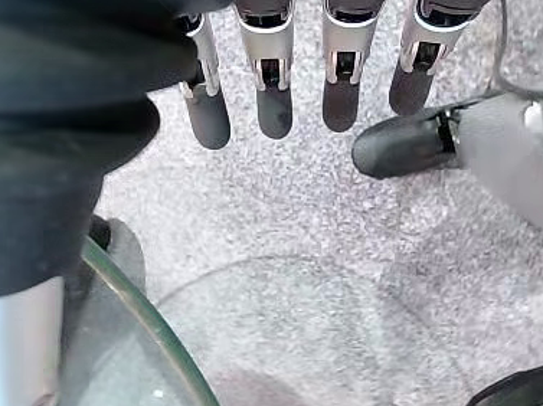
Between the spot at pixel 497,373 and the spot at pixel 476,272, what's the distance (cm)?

Approximately 13.6 cm.

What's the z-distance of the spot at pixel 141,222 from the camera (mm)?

The camera is 653 mm from the spot at pixel 141,222.

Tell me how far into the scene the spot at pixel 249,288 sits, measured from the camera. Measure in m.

0.626 m.

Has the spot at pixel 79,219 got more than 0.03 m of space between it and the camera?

Yep.

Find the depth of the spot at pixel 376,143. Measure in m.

Around 0.542 m.

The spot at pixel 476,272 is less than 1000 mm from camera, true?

Yep.

